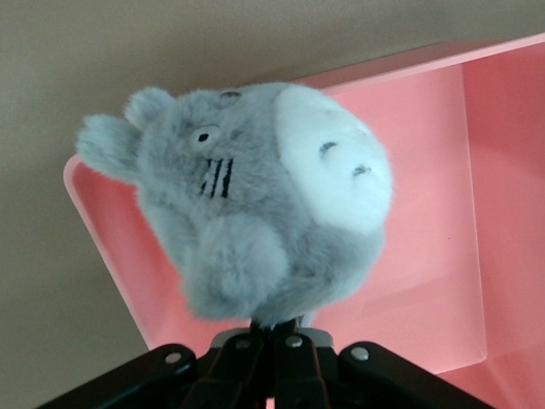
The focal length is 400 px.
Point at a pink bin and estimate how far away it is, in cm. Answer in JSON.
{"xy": [468, 294], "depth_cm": 34.5}
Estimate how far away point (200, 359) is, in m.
0.118
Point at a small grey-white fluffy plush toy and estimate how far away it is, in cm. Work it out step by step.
Pixel: (262, 180)
Endpoints: (190, 94), (338, 299)
Span in the image = √((338 - 190)² + (299 - 94)²) = 253 px
Actual span ≈ 8.4 cm
Distance from the camera = focal length × actual span / span in the image = 400 × 8.4 / 253 = 13.3 cm
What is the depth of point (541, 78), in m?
0.201
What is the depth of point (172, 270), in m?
0.258
